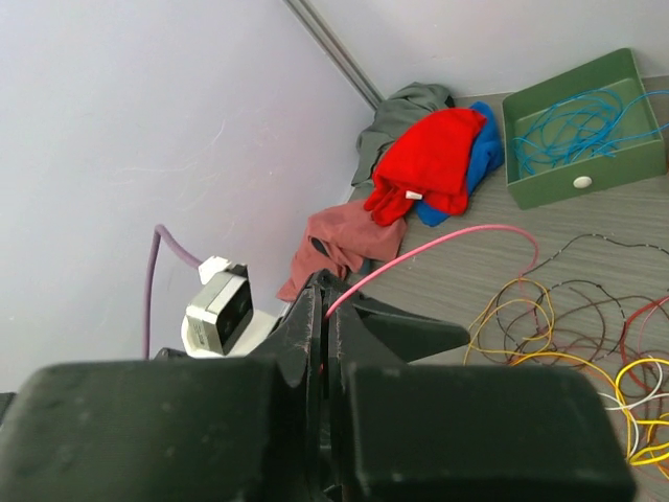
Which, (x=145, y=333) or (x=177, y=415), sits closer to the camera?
(x=177, y=415)

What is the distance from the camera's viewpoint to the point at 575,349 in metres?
0.488

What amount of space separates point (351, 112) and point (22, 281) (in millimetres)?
719

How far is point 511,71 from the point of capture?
71.6 cm

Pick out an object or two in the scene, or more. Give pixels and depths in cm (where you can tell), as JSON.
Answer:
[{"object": "red cloth", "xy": [434, 161], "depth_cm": 68.4}, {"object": "red cable", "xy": [418, 250]}]

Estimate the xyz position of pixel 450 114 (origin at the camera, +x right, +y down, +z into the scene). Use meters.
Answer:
(0.199, -0.237, 0.712)

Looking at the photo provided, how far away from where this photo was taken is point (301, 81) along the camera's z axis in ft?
2.812

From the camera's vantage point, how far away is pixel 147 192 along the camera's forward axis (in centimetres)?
71.1

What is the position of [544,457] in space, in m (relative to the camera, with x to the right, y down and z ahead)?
(0.015, 0.015, 0.029)

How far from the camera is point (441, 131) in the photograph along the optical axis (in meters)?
0.701

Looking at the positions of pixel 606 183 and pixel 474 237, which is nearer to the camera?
pixel 606 183

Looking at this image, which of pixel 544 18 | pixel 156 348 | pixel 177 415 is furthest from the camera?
pixel 156 348

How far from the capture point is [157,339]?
0.769 m

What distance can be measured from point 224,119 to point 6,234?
0.394 m

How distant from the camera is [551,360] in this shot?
0.497 meters

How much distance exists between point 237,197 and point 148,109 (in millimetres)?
221

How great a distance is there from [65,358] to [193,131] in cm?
44.6

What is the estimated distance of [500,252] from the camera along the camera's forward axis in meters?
0.615
